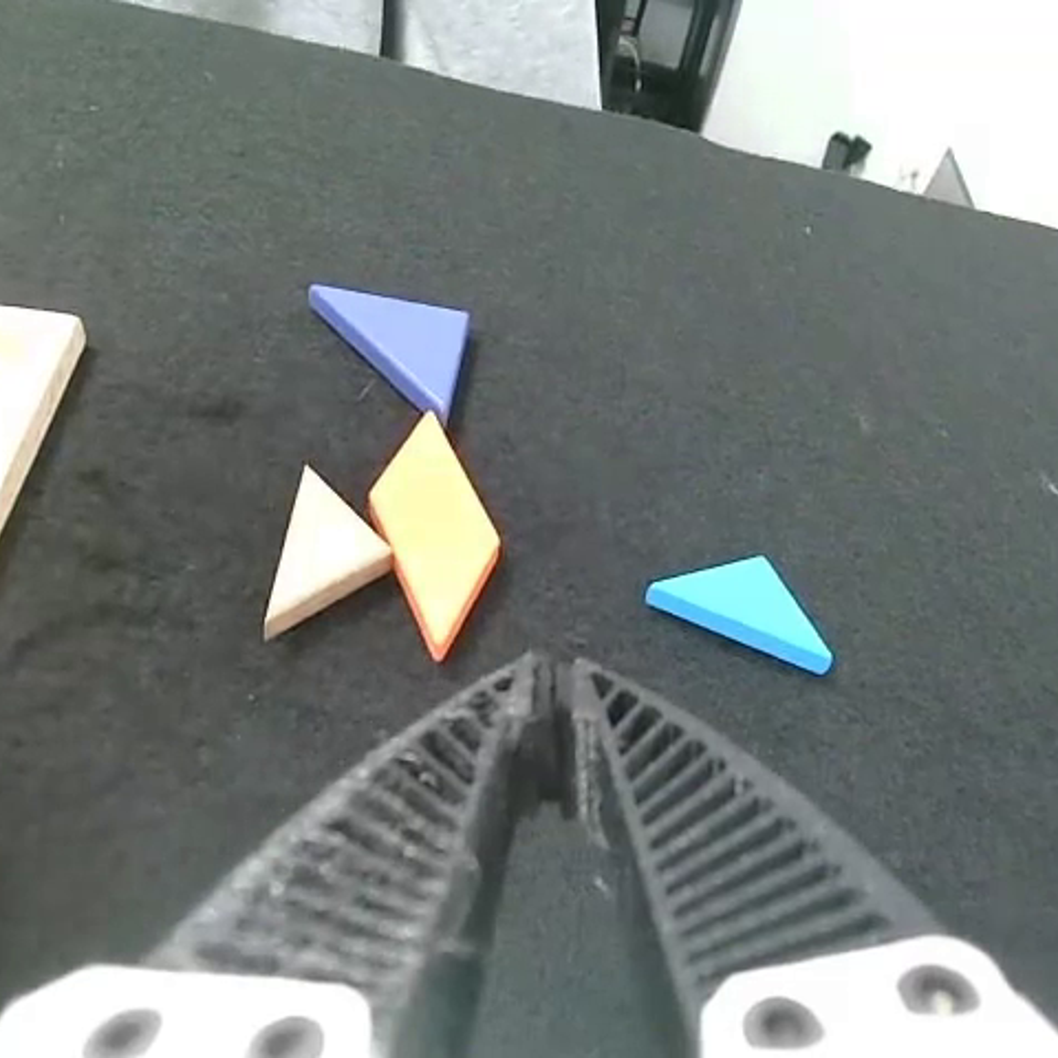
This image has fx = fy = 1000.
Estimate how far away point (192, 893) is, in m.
0.187
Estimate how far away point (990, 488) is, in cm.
32.3
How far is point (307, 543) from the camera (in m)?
0.237
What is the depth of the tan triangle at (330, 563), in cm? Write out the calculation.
Actual size ~ 2.3 cm
Edges: (283, 551), (381, 577)
Apparent size = sqrt((381 - 283)**2 + (577 - 551)**2) = 101 px
Distance = focal length * actual size / apparent size = 1000 * 2.3 / 101 = 22.8 cm
